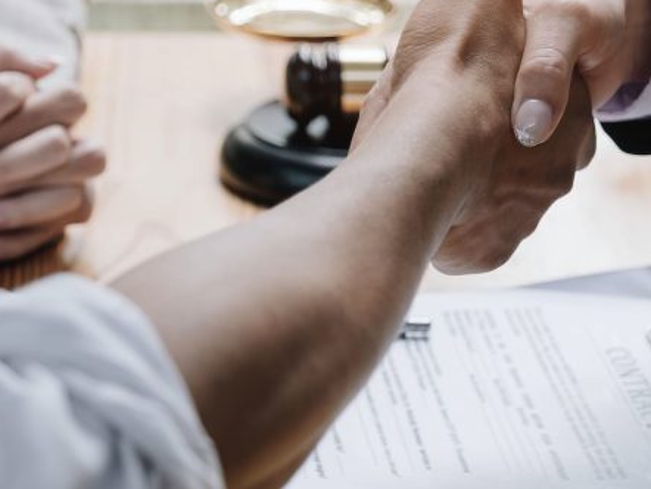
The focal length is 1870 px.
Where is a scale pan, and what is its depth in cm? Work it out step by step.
Location: (302, 11)
Edges: (212, 11), (391, 12)
Apparent size = √((391 - 212)² + (12 - 11)²) = 179 px
Physical size ≈ 12.0 cm
Depth = focal length · physical size / apparent size = 1870 · 12.0 / 179 = 125.4 cm
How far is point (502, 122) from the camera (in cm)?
91.6
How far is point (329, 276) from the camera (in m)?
0.73
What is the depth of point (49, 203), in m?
1.00
